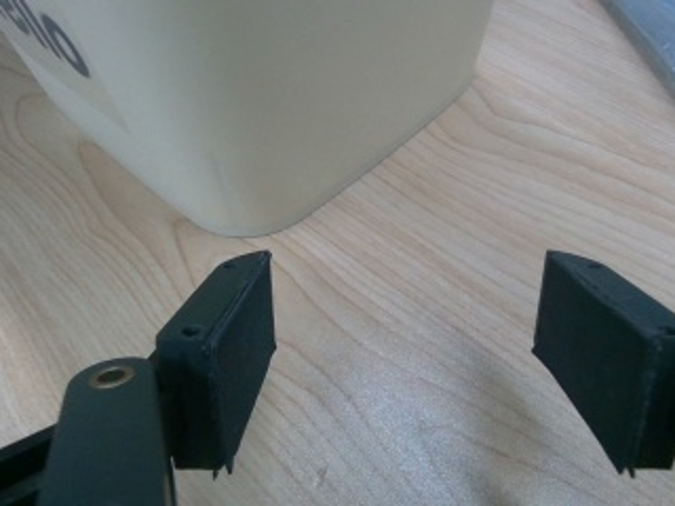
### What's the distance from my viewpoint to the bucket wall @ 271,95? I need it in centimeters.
Approx. 9.2 centimeters.

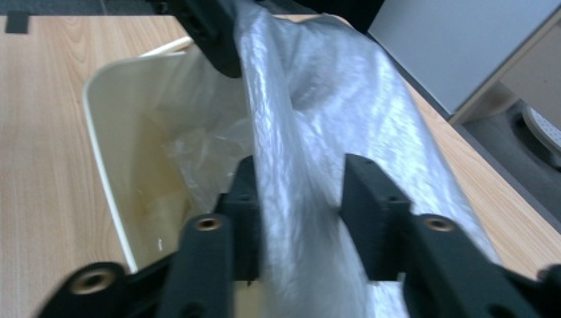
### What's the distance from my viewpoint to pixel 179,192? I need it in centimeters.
Approx. 26.1 centimeters.

